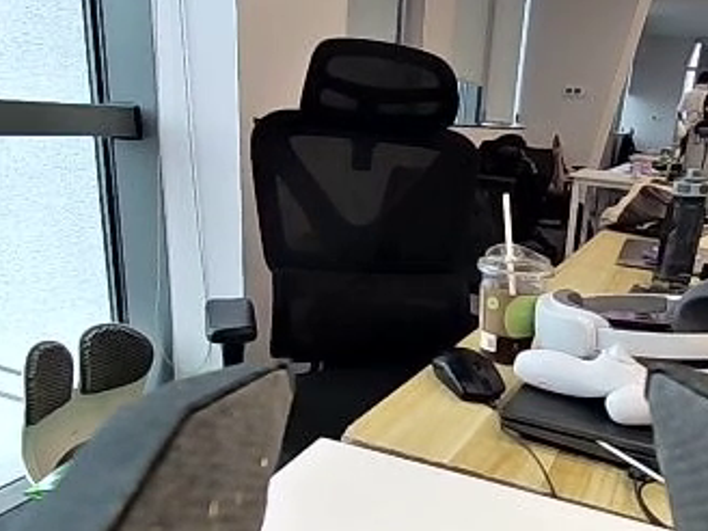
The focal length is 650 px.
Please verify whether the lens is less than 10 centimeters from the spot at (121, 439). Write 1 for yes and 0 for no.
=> 1
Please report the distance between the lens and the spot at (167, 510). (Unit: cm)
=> 6.6 centimeters
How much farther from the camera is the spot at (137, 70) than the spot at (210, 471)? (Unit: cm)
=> 157.1 centimeters
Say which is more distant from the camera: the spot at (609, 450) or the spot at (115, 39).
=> The spot at (115, 39)
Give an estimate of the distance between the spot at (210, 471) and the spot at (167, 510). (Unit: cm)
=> 0.8 centimeters
